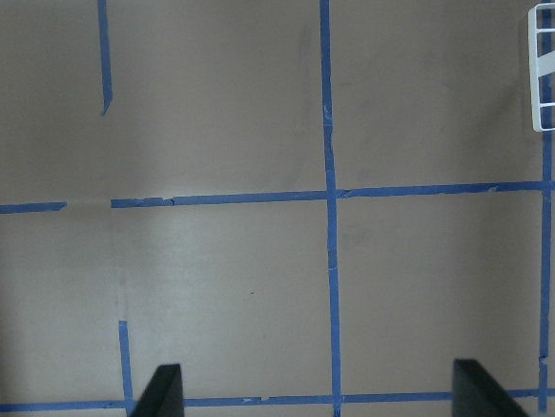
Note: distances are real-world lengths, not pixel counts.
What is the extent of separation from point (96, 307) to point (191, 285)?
11.6cm

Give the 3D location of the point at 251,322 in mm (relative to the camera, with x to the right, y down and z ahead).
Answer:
(-30, 132, 516)

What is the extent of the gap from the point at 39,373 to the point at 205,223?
27.3 cm

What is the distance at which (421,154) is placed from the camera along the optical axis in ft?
1.612

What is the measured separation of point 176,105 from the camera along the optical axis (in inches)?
19.61

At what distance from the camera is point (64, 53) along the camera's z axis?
19.60 inches

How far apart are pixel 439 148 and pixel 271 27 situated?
0.747 feet

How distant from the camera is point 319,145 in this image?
495mm

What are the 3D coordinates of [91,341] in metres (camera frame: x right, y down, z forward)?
(-0.221, 0.157, 0.526)

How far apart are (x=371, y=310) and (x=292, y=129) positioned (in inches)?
8.88

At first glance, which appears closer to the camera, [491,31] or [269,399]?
[491,31]

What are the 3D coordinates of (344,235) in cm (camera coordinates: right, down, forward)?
(7.6, 3.0, 50.3)

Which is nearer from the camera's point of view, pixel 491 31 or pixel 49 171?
pixel 491 31

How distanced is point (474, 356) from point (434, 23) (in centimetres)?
37.7

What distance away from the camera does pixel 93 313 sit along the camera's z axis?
20.58 inches

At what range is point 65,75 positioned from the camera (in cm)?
50.0

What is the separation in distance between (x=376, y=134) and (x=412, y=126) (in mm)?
40

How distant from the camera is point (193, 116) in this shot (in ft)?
1.635

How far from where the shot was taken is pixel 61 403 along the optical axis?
0.534m

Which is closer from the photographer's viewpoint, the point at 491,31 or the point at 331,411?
the point at 491,31

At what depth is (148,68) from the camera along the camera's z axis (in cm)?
49.6
